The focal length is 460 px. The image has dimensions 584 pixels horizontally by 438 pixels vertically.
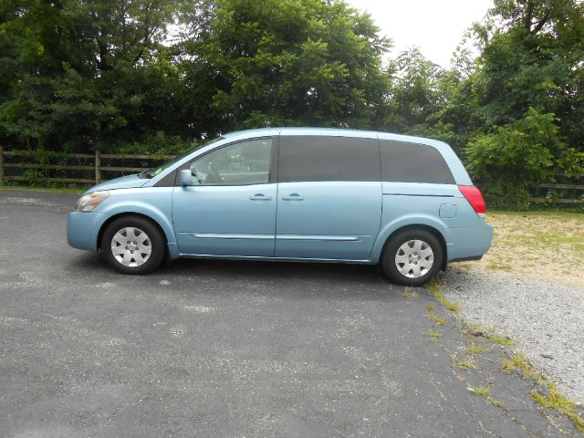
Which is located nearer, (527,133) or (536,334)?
(536,334)

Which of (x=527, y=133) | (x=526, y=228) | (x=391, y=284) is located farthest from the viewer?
(x=527, y=133)

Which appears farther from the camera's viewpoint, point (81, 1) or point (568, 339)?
point (81, 1)

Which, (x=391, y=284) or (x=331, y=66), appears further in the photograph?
(x=331, y=66)

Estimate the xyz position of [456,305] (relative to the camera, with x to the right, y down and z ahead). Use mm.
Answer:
(1787, 936, 4992)

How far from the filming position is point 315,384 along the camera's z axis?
3197 mm

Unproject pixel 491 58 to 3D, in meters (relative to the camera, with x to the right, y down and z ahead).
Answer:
(6.00, -4.82, 13.84)

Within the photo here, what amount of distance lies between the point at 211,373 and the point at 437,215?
3.36 metres

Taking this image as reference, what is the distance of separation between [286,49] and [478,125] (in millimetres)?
6380

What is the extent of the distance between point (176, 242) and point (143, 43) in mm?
12427

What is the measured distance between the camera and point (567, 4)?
13648 mm

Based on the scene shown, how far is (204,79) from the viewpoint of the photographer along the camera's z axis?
48.4 ft

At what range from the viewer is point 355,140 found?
18.6 feet

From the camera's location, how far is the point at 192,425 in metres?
2.68

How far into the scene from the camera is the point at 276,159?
5.56m

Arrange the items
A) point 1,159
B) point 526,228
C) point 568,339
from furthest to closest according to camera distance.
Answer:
point 1,159, point 526,228, point 568,339

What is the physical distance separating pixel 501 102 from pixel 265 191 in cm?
1116

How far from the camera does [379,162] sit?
5.59 meters

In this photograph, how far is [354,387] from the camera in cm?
319

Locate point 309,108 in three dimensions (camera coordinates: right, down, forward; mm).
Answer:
(544, -3393, 14078)

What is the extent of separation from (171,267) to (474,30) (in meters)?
13.5

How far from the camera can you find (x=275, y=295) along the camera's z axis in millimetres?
5047

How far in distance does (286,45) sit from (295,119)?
7.09 ft
